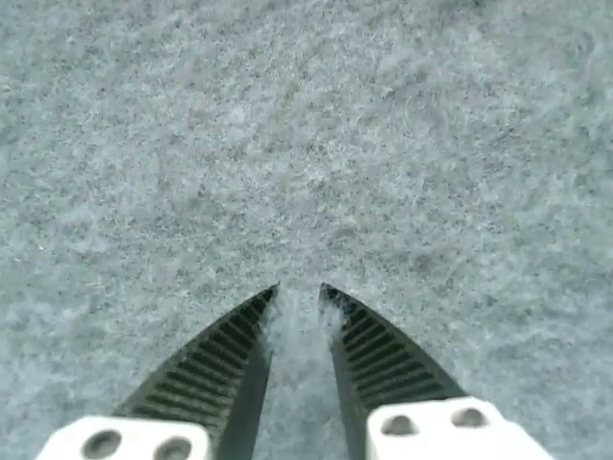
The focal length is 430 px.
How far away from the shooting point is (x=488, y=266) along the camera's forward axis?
13.8cm

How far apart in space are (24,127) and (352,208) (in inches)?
5.16

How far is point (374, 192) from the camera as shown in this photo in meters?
0.147

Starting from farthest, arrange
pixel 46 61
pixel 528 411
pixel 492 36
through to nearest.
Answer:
pixel 46 61, pixel 492 36, pixel 528 411

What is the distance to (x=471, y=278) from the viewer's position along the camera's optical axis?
0.138m

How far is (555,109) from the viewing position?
5.69 inches

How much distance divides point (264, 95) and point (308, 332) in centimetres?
8.6

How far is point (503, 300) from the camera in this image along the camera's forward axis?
0.136 m

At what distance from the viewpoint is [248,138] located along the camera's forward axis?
156mm

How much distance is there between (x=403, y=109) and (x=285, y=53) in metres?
0.048

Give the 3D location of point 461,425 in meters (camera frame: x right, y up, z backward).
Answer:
(0.028, -0.035, -0.078)

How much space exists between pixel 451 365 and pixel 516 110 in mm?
87

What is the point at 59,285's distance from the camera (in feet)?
0.507

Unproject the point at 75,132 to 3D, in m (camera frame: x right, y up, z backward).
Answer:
(-0.088, 0.036, -0.165)

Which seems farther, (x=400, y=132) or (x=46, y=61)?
(x=46, y=61)

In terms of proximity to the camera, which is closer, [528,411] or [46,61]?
[528,411]

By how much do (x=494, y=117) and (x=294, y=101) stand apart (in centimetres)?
6.9

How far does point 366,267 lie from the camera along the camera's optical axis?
14.3 cm

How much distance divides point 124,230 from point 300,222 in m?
0.063

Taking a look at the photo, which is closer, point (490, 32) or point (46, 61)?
point (490, 32)

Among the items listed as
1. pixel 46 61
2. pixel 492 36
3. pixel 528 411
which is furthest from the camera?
pixel 46 61

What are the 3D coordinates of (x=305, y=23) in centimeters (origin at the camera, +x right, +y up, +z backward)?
(0.0, 7.6, -16.1)

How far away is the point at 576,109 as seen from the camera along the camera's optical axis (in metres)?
0.144
